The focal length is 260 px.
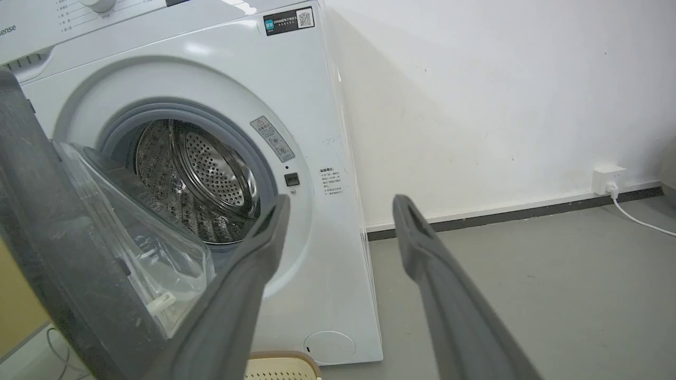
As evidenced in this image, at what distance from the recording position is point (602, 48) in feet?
2.42

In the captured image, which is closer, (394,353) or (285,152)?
(285,152)

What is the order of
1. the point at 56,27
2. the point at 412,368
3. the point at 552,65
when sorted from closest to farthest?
the point at 56,27 < the point at 412,368 < the point at 552,65

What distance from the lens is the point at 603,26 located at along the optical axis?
2.340 ft

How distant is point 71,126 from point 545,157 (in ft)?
4.16

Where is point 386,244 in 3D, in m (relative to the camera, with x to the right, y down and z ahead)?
(0.198, 0.215, 1.022)

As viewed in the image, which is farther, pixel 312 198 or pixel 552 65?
pixel 552 65

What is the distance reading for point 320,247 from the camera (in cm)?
46.8

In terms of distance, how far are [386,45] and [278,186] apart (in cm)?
59.5

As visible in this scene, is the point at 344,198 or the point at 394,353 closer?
the point at 344,198

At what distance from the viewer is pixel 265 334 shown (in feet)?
1.85

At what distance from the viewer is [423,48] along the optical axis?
2.531 ft

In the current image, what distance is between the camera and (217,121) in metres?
0.41

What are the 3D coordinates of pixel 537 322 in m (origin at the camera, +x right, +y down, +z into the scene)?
(0.490, 0.323, 0.607)

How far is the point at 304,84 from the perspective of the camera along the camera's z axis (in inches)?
14.33

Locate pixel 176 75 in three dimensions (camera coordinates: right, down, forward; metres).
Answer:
(-0.239, -0.172, 0.382)

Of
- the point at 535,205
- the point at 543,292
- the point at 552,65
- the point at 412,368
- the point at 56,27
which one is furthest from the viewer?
the point at 535,205

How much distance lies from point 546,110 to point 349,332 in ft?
2.98

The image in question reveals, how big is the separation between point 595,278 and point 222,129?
989 mm

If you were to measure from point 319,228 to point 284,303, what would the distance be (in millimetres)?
193

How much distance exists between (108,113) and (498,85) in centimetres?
98.7

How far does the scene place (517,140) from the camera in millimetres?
865

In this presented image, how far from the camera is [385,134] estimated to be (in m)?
0.88
